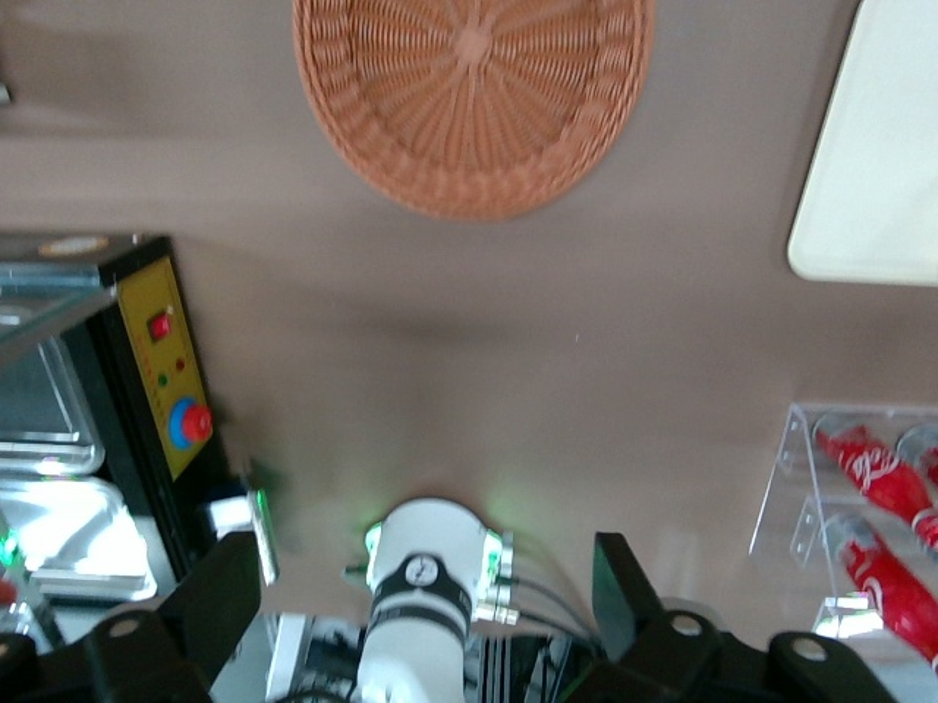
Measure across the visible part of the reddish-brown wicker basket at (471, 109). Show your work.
Real size ≈ 27.1 cm
Opposite edges: (314, 109), (630, 109)
Size in the image = 630 − 314 = 316 px
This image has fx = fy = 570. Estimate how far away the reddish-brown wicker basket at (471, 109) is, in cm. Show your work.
Depth = focal length × real size ÷ size in the image = 570 × 27.1 ÷ 316 = 48.9 cm
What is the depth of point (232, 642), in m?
0.134
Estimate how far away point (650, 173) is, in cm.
54.6
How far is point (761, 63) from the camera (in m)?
0.497
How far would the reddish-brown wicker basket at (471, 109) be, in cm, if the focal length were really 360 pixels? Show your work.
Depth = focal length × real size ÷ size in the image = 360 × 27.1 ÷ 316 = 30.9 cm
